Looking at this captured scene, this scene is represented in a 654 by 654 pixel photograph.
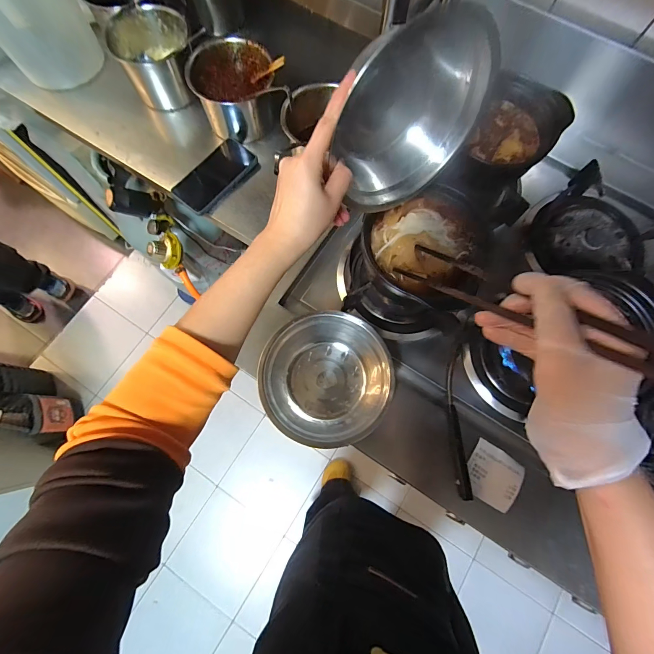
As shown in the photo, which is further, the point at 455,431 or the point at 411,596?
the point at 455,431

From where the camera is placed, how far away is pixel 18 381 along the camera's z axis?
1.129 metres

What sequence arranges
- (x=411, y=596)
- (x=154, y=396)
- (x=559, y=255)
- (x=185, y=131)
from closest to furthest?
(x=154, y=396), (x=411, y=596), (x=559, y=255), (x=185, y=131)

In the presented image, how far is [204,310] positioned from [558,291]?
10.70 inches

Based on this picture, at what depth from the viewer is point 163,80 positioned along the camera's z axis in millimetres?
652

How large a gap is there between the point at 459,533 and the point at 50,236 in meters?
2.072

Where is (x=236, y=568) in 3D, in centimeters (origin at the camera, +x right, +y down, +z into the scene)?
(-31.3, 83.3, 114.6)

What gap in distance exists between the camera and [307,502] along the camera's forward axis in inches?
47.15

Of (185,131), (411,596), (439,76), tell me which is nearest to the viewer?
(439,76)

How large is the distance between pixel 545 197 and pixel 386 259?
426 millimetres

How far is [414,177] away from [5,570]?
19.17 inches

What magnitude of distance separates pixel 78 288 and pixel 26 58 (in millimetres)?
1032

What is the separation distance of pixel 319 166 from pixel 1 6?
0.662 meters

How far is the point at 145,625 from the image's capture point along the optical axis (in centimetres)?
105.6

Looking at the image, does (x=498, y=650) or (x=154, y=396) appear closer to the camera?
(x=154, y=396)

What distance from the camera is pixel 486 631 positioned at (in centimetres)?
109.3

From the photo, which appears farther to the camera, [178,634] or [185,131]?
[178,634]

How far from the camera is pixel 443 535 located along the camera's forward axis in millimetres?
1188

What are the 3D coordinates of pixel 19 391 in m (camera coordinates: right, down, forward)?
(-1.050, 0.220, 1.134)

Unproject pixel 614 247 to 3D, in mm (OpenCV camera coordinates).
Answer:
(504, -139, 581)

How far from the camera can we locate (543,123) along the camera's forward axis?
50.2 centimetres

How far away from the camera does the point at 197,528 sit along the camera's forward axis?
115.2 centimetres

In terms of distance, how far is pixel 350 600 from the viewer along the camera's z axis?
371mm
